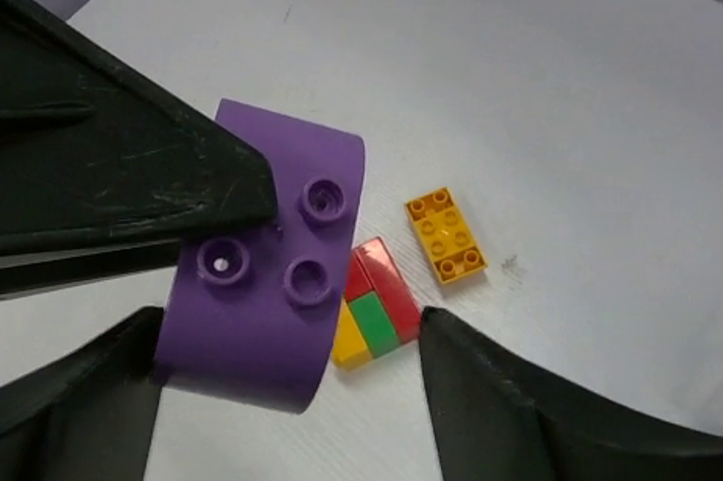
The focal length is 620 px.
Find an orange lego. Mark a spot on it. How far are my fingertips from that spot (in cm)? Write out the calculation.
Where the fingertips would meet: pixel (290, 320), depth ≈ 14.9 cm
Orange lego: pixel (444, 235), depth ≈ 39.6 cm
Ahead = object depth - fingertip depth = 39.6 - 14.9 = 24.7 cm
Right of the fingertips ≈ 9.9 cm
Down from the fingertips ≈ -2.0 cm
Distance = √(ahead² + right² + down²) = √(24.7² + 9.9² + (-2.0)²) = 26.7 cm
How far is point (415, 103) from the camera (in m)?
0.466
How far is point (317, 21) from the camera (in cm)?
52.3
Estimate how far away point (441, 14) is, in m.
0.495
